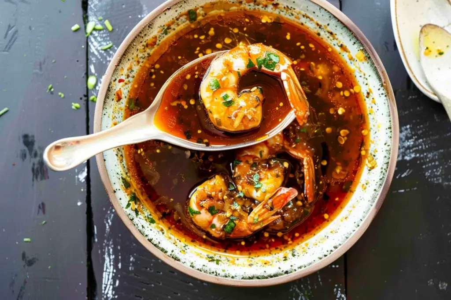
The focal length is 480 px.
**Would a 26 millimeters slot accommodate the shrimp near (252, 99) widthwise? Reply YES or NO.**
NO

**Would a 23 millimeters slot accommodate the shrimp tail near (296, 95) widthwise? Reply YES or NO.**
YES

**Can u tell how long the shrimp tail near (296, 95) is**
approx. 32 millimeters

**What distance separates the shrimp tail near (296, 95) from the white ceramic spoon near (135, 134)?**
approx. 92 millimeters

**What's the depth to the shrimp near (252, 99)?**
approx. 268 millimeters

